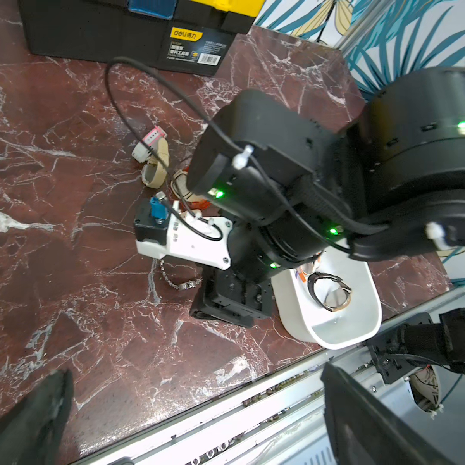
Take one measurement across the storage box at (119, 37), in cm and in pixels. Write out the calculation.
True size ≈ 32.4 cm
Endpoints: (25, 37), (234, 37)
Size in pixels = 234 − 25 = 209 px
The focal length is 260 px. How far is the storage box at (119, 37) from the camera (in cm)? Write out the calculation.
Distance = focal length × true size / size in pixels = 260 × 32.4 / 209 = 40.3 cm
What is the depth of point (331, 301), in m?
0.448
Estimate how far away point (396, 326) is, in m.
0.488
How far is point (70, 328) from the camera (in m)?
0.297
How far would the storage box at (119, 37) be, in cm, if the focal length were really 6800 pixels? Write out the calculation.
Distance = focal length × true size / size in pixels = 6800 × 32.4 / 209 = 1054.2 cm
